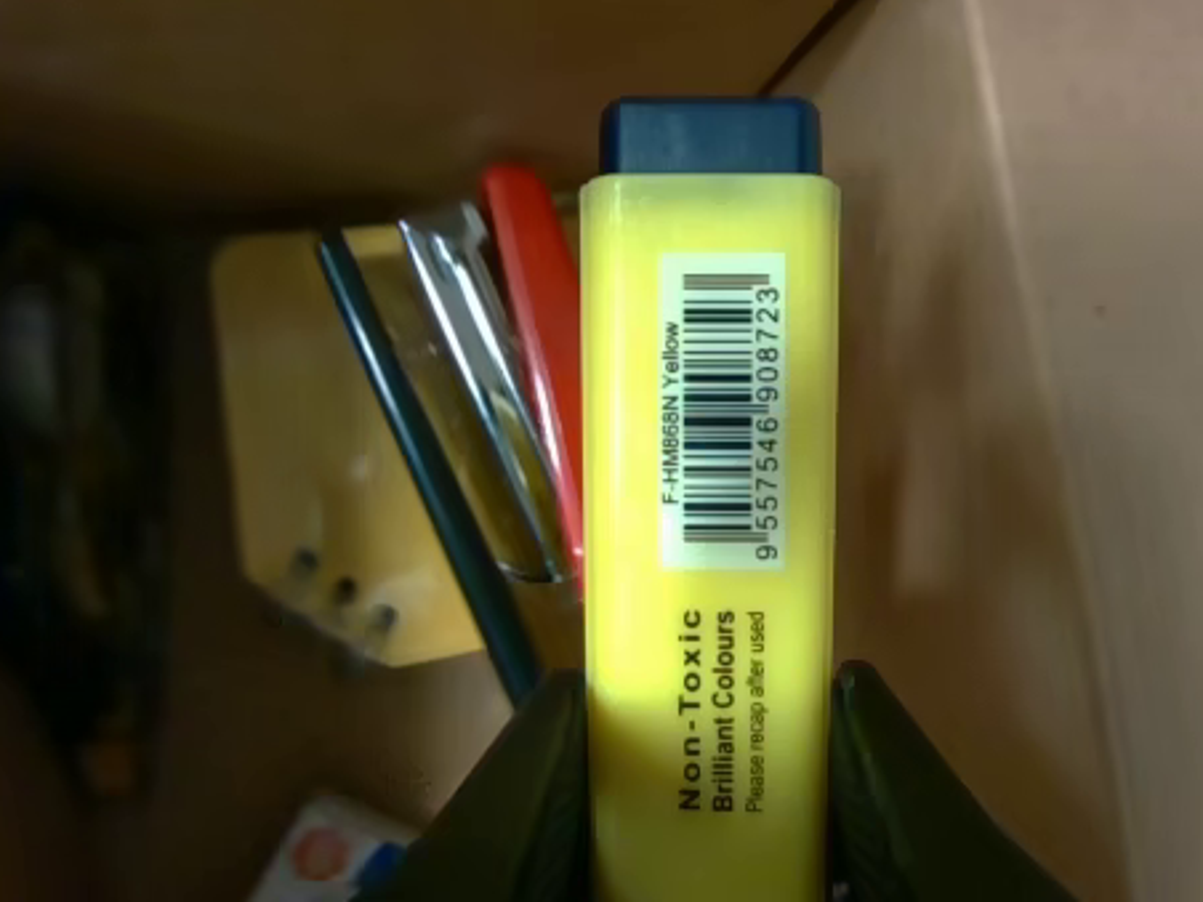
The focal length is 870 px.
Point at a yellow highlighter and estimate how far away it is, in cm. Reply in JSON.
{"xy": [709, 208], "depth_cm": 7.6}
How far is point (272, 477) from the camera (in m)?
0.151
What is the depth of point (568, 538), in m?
0.148
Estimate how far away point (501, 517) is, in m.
0.151
